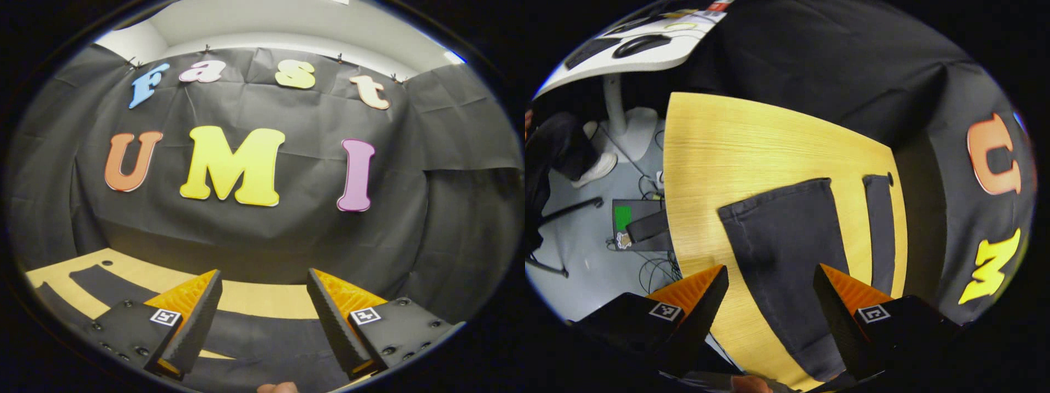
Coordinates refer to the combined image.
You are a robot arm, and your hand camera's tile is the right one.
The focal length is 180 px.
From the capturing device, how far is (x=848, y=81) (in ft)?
1.672

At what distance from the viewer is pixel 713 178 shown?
0.540ft

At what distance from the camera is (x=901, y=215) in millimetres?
530

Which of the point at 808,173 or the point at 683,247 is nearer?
the point at 683,247

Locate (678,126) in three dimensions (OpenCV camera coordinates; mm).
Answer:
(-111, -85, 146)

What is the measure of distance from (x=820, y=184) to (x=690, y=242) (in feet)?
0.634

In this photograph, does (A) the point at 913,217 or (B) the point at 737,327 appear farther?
(A) the point at 913,217

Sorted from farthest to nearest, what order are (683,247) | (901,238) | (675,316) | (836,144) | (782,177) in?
(901,238) → (836,144) → (782,177) → (683,247) → (675,316)

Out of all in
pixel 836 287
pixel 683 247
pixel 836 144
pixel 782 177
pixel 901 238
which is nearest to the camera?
pixel 836 287

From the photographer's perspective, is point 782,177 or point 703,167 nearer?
point 703,167

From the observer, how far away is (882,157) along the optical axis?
50.0 cm

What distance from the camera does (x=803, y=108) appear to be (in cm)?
67.3

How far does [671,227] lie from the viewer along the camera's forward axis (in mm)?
132

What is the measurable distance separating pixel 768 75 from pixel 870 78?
38.8cm

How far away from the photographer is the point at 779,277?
18.9 centimetres

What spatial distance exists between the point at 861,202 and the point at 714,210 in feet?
0.932

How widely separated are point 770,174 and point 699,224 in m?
0.104

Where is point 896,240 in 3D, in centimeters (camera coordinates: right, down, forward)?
(34.9, 15.6, 47.1)

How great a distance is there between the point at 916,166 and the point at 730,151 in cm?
66.6

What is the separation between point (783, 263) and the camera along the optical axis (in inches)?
7.73

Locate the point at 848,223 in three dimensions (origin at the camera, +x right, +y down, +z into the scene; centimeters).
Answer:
(10.7, 5.4, 29.7)

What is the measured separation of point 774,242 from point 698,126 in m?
0.168

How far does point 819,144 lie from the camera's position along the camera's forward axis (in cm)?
28.6
